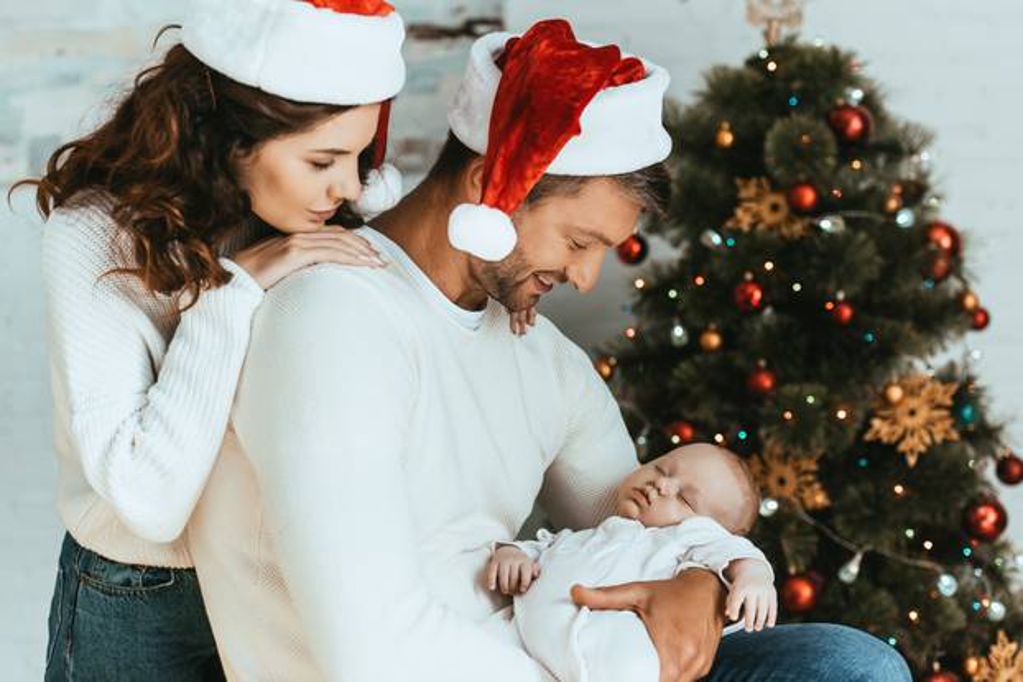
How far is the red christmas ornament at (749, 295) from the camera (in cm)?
235.0
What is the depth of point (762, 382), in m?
2.34
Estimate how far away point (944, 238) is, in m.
2.36
